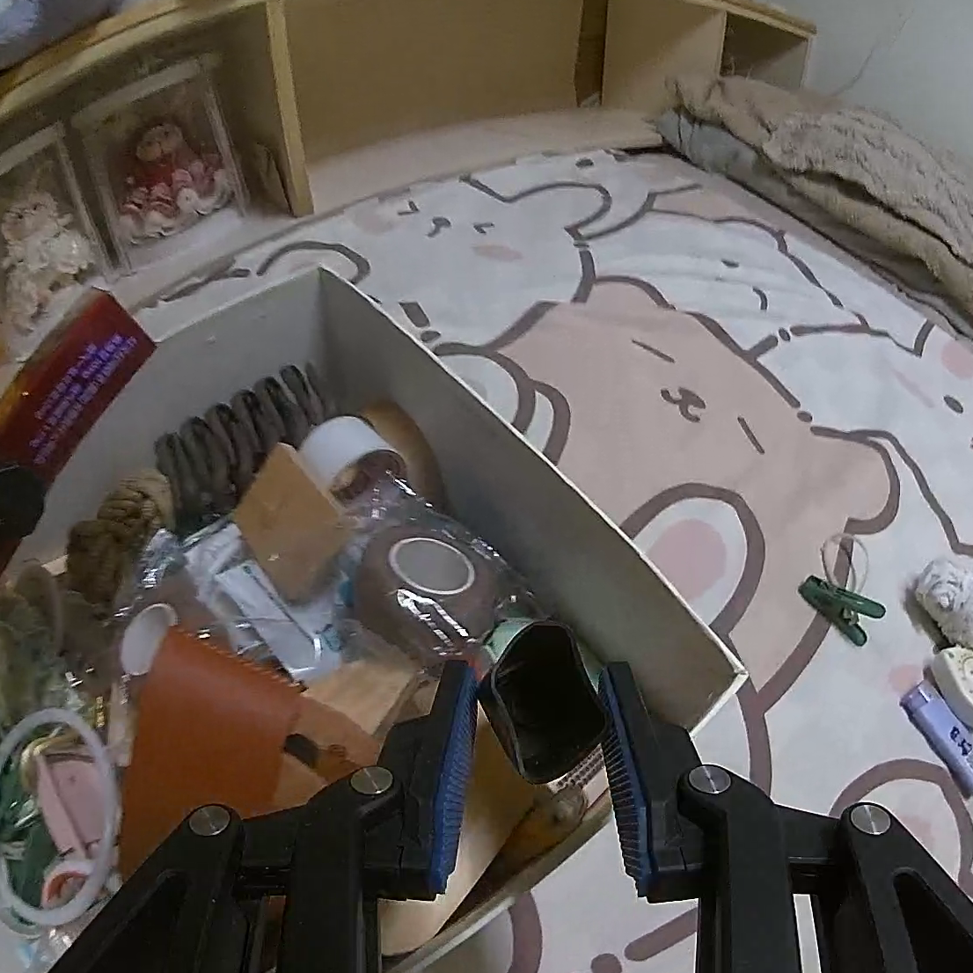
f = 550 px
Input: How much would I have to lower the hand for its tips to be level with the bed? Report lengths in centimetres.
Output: 13.2 cm
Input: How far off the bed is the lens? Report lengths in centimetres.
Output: 26.2 cm
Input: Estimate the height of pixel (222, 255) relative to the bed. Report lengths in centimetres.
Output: 2.9 cm
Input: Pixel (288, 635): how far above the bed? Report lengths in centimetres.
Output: 7.0 cm
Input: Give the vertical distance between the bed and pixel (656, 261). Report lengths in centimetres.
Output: 0.0 cm
